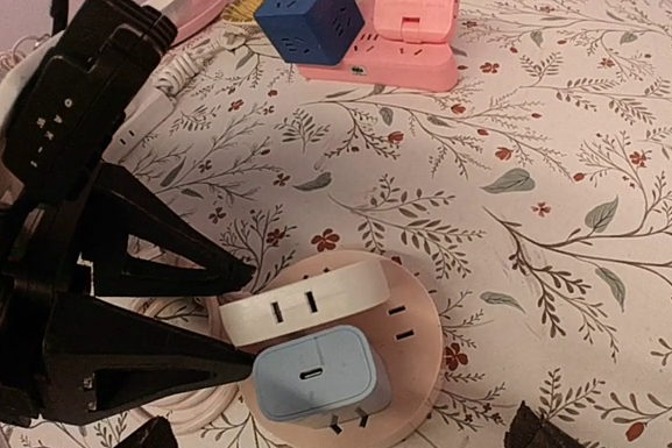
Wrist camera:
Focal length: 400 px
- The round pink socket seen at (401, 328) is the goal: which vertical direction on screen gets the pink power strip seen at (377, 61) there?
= down
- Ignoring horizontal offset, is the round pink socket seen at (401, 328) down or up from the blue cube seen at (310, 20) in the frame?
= down
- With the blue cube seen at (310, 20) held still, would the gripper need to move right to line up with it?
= no
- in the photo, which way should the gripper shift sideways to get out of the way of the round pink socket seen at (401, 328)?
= left
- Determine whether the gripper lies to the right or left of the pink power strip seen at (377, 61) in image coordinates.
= left
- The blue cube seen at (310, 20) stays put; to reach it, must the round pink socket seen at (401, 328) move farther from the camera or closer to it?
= farther
